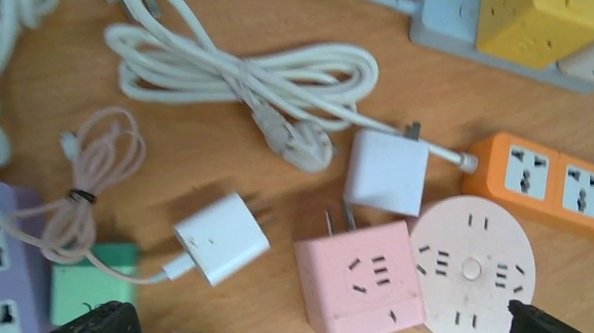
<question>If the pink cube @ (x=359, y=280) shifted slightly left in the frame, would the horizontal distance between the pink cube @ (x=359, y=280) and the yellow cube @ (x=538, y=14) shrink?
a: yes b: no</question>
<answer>b</answer>
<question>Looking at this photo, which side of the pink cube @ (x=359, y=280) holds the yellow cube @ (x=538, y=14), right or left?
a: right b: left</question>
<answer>a</answer>
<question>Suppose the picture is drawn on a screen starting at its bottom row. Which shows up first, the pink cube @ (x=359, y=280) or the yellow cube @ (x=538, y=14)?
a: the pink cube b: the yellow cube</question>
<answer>a</answer>
